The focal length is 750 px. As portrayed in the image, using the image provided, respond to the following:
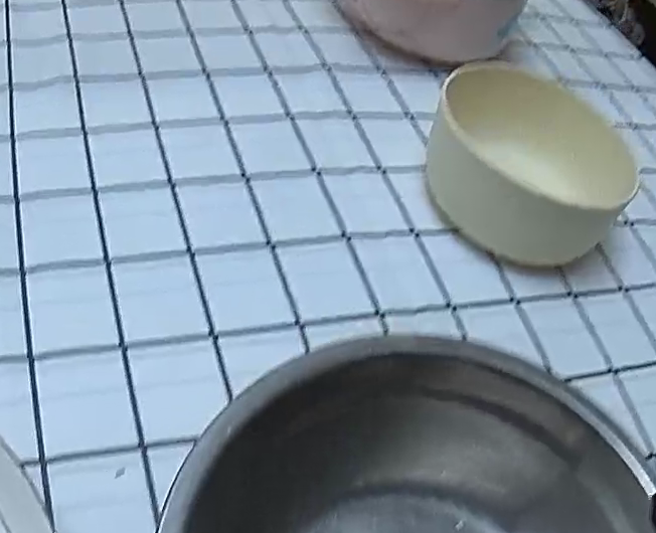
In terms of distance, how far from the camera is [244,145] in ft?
1.343

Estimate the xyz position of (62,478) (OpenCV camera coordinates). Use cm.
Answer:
(-9.8, 7.8, 26.2)

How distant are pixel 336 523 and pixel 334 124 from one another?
9.79 inches

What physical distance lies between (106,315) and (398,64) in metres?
0.286

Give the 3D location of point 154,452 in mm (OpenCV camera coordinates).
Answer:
(-66, 71, 278)

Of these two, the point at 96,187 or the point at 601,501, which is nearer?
the point at 601,501

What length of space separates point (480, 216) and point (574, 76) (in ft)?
0.832

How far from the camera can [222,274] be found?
34.6 centimetres

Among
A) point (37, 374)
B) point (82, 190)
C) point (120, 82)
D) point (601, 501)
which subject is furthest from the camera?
point (120, 82)

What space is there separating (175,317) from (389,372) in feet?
0.344

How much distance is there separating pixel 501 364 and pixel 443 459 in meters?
0.043

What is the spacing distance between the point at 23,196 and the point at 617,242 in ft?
1.101

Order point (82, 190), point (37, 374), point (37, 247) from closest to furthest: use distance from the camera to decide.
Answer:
point (37, 374)
point (37, 247)
point (82, 190)

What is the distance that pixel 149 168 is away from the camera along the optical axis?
15.02 inches

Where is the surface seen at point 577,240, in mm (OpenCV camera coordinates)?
(129, -16, 375)

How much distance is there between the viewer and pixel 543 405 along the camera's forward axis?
0.895 ft

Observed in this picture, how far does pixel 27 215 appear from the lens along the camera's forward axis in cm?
34.4

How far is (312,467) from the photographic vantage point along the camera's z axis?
10.32 inches

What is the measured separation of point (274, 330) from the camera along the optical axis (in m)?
0.330

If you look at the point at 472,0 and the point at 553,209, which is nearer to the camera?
the point at 553,209

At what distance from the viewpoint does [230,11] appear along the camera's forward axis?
1.656 feet

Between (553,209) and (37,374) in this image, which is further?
(553,209)

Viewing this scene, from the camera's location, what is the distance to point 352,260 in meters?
0.370
